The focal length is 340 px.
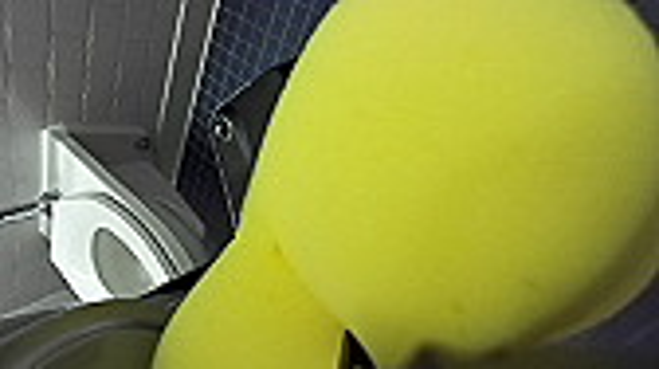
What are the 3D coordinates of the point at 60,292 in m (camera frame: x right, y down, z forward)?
(-0.851, 0.344, 1.117)

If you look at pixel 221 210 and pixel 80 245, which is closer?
pixel 80 245

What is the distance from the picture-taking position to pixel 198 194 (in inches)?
48.12

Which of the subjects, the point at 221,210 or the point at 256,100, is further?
the point at 221,210

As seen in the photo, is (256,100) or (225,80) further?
(225,80)

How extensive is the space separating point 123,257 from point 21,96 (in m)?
0.466

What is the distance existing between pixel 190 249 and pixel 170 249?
0.044m

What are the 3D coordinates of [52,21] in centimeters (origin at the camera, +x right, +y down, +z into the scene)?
(-65.9, -40.9, 83.8)

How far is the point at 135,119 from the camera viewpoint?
1046mm

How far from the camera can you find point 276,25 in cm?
90.6

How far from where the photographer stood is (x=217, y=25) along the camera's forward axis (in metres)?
1.016

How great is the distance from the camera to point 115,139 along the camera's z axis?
0.985 metres

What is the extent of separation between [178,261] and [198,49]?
0.696 meters

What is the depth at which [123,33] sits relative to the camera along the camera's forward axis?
3.109 feet

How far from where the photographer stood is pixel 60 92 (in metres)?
0.885

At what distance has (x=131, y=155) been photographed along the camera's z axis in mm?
1021

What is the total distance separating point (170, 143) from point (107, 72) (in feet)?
0.916
